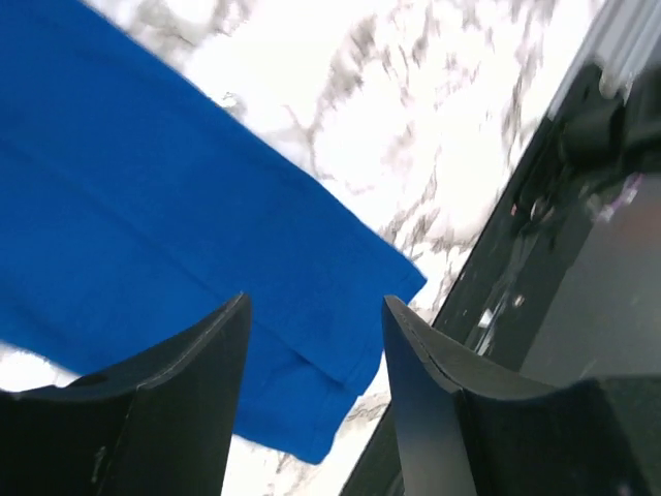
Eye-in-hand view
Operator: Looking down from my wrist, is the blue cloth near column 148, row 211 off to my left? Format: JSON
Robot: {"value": true}
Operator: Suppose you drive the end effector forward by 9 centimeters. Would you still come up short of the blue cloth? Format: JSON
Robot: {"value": true}
